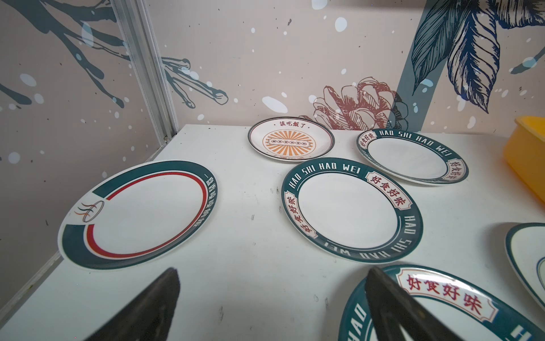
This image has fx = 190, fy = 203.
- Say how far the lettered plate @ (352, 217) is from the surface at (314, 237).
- 7.4 cm
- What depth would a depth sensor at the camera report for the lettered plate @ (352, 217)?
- 25.9 cm
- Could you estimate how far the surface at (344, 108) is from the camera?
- 46.1 cm
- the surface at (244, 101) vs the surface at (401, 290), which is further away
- the surface at (244, 101)
